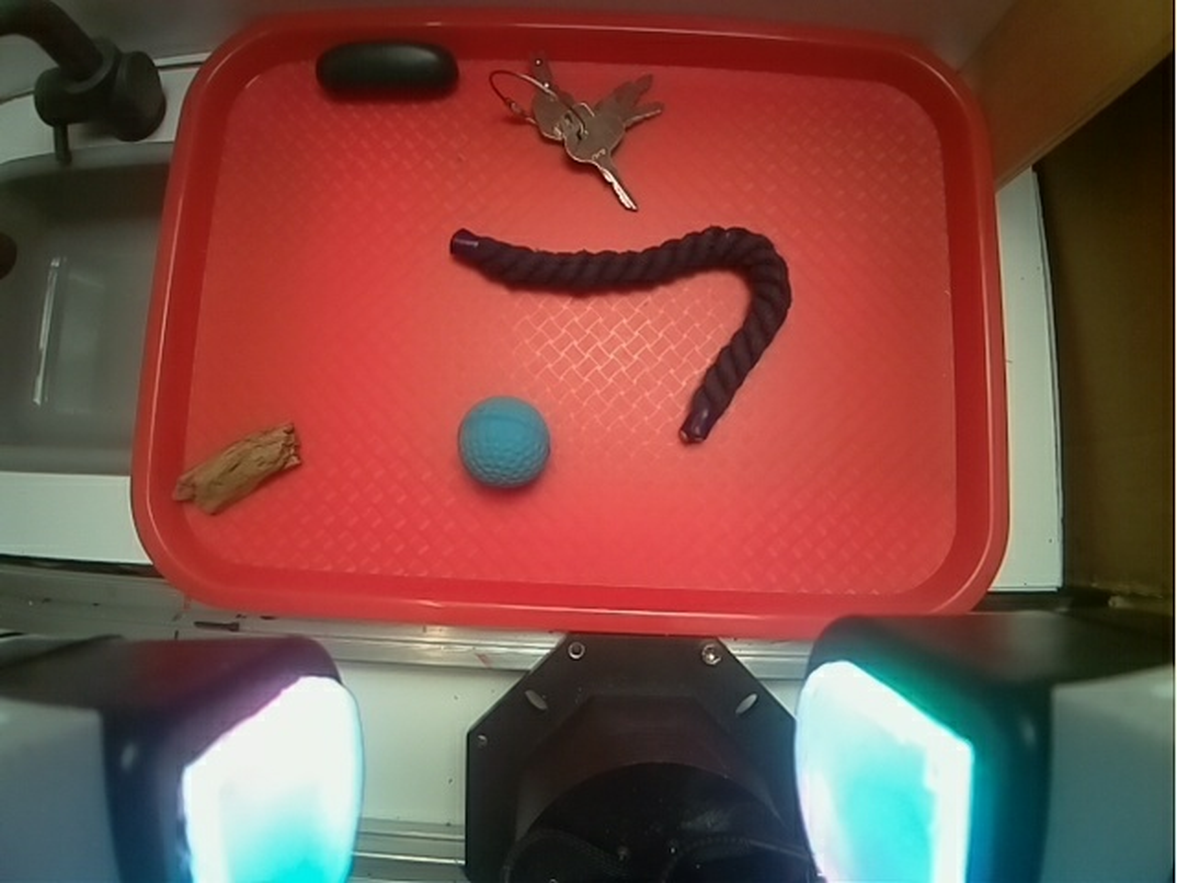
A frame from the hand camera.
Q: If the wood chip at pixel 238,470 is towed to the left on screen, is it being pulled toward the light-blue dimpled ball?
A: No
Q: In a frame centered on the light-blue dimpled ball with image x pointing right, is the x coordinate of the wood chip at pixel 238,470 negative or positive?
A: Negative
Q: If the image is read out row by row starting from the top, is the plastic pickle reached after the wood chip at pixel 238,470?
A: No
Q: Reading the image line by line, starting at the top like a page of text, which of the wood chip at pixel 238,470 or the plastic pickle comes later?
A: The wood chip
